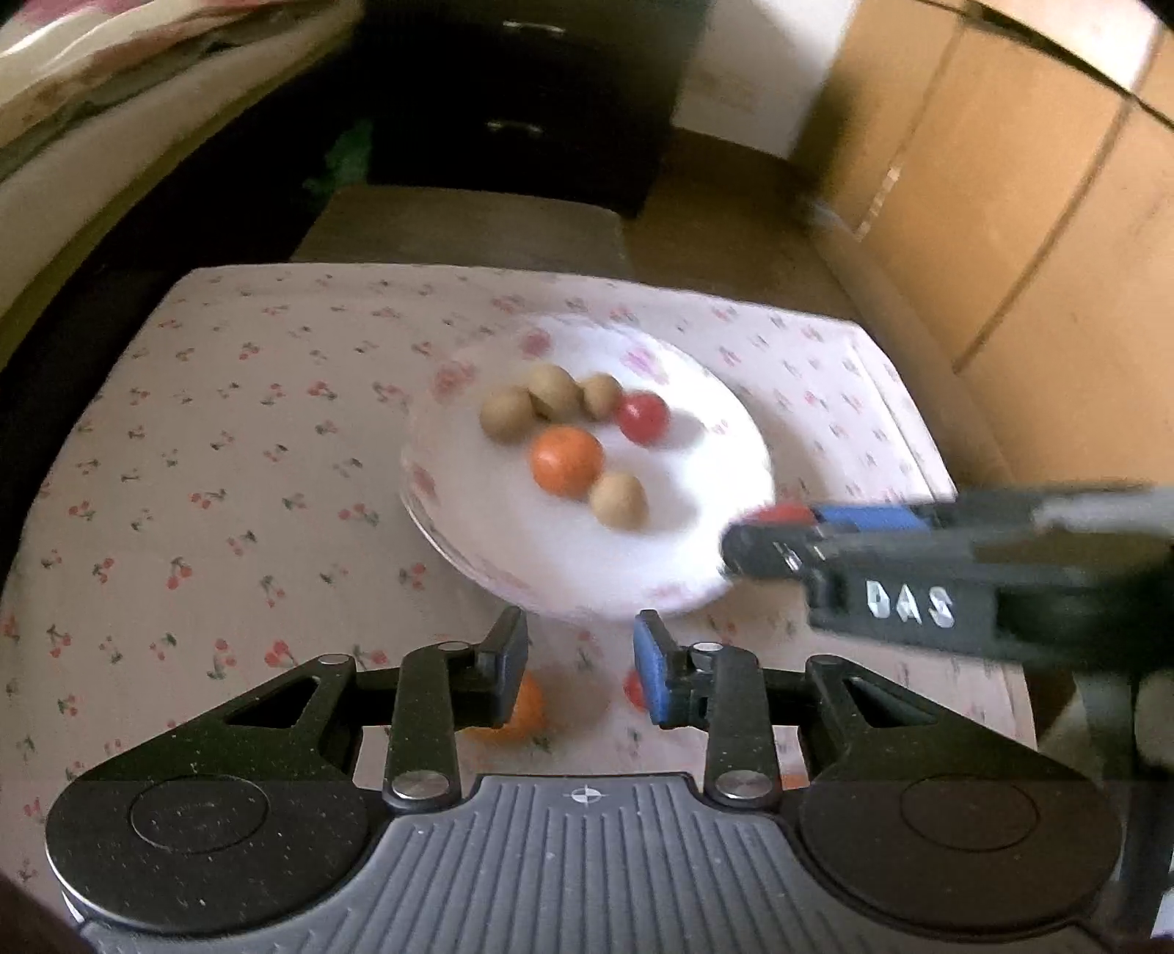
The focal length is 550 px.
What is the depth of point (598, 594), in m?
0.233
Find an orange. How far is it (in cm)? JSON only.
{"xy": [564, 455], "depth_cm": 24.6}
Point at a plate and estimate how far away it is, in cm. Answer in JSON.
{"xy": [540, 551], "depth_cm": 24.4}
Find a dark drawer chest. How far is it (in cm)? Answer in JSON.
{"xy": [532, 97], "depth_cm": 75.7}
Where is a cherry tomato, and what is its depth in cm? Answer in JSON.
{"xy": [642, 415], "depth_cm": 27.6}
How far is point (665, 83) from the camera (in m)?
0.744
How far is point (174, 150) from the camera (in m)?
0.280
